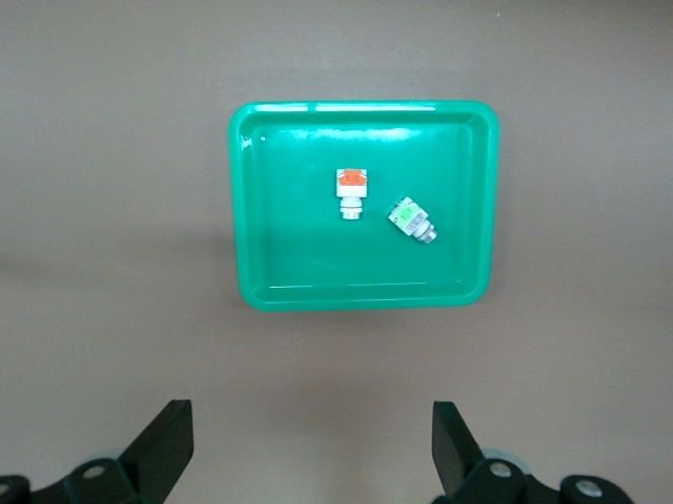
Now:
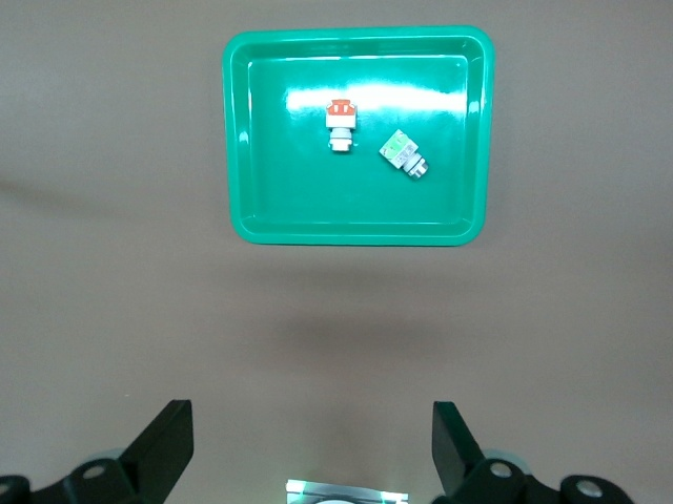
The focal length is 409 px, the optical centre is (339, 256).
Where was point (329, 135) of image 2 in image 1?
[339, 203]
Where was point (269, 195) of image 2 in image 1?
[277, 261]
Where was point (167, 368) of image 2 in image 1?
hidden
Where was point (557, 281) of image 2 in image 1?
[552, 331]
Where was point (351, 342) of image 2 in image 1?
[361, 399]
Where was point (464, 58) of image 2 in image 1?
[468, 128]
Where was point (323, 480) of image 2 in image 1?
out of view
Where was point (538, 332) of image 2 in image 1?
[535, 377]
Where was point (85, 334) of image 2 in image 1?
[77, 409]
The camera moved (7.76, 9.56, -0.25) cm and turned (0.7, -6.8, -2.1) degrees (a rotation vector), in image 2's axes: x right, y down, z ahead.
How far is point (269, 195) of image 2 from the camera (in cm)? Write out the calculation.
Same point in image 1: (277, 261)
Lens distortion: small
With the camera's turn undone = (277, 261) rotated by (-0.7, 6.8, 2.1) degrees = (326, 265)
Disparity in y = 265 - 195 = 70 px
Pixels from centre = 265 - 256 = 9 px
Depth = (focal length * move down - pixels from centre * move ahead) / disparity = (409 * 9.56 - 9 * (-0.25)) / 70 = (3910.04 - (-2.25)) / 70 = 3912.29 / 70 = 55.9 cm
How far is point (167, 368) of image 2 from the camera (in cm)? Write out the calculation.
Same point in image 1: hidden, so can't triangulate
Estimated depth: about 63.0 cm
